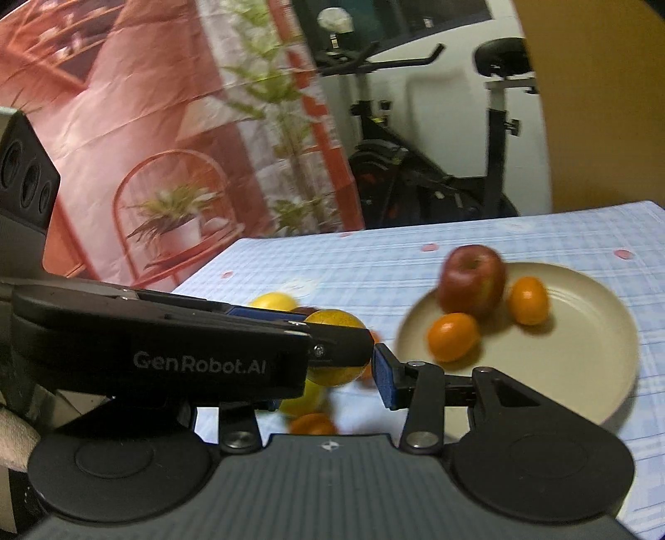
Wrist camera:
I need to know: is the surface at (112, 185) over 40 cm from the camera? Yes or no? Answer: yes
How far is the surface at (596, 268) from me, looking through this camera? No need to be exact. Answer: Depth: 24 cm.
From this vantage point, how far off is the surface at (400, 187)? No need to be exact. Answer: That's 121 cm.
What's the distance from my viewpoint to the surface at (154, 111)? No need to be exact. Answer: Close to 78 cm.
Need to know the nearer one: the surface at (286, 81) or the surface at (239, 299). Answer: Should be the surface at (239, 299).
